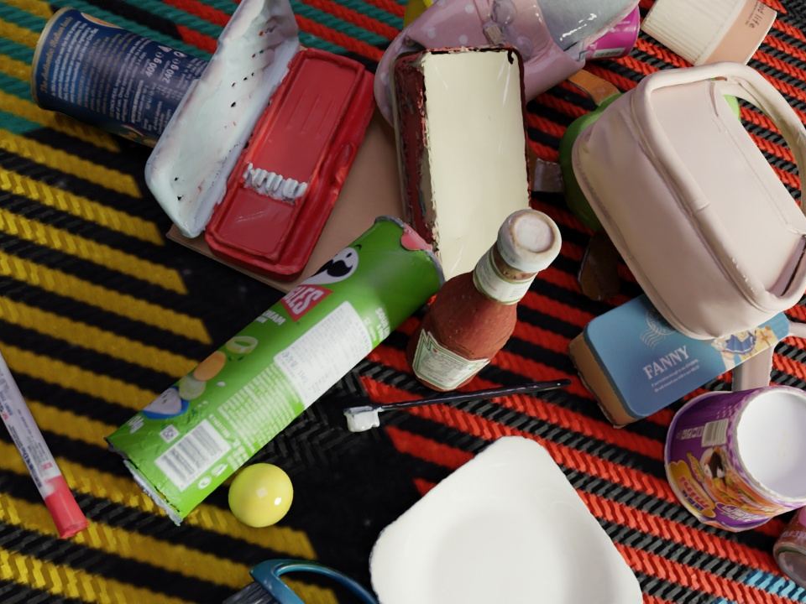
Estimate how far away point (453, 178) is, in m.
0.533
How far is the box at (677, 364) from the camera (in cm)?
62.2
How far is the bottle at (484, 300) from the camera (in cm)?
50.2
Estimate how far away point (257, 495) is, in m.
0.477
